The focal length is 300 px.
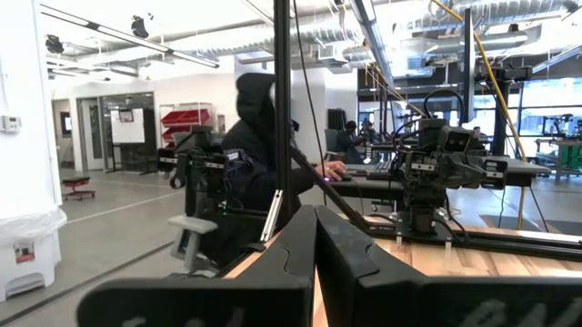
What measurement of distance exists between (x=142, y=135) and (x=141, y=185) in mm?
914

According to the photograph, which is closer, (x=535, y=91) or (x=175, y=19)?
(x=175, y=19)

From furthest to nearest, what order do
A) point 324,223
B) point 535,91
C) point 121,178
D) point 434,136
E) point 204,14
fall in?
point 121,178 > point 535,91 > point 204,14 > point 434,136 > point 324,223

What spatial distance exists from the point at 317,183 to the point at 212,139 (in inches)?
13.17

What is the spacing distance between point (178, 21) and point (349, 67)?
9.033 ft

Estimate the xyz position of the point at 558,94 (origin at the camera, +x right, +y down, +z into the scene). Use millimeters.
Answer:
(4156, -1099, 4534)

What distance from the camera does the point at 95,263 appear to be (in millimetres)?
2508

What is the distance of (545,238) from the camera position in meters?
0.687

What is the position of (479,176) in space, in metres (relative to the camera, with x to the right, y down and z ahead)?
(0.312, 0.017, 0.483)

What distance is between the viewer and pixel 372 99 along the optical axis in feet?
16.234

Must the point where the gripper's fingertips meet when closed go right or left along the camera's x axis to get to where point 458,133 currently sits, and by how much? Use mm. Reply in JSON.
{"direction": "right", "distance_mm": 315}

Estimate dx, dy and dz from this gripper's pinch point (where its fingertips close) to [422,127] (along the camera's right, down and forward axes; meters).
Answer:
(0.271, -0.100, 0.515)

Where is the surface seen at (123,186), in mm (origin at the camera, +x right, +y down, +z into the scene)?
(-2825, 349, 5044)

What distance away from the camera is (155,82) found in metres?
5.245

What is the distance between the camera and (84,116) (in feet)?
17.426

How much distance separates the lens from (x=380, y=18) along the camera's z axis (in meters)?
3.954

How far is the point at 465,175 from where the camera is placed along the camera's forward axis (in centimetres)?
50.8

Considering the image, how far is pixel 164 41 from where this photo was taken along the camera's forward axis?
461.5cm

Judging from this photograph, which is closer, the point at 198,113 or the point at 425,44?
the point at 425,44

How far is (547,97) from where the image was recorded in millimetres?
4576

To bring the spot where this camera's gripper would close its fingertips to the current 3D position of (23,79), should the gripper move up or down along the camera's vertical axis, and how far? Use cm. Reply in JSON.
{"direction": "up", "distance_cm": 67.3}

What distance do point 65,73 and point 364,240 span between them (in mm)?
6342

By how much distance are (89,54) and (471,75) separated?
5.725 metres

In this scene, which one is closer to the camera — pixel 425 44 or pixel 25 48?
pixel 25 48

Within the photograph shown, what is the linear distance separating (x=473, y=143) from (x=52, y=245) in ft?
9.230

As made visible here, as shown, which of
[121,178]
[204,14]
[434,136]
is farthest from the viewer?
[121,178]

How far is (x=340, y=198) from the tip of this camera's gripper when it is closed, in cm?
68.8
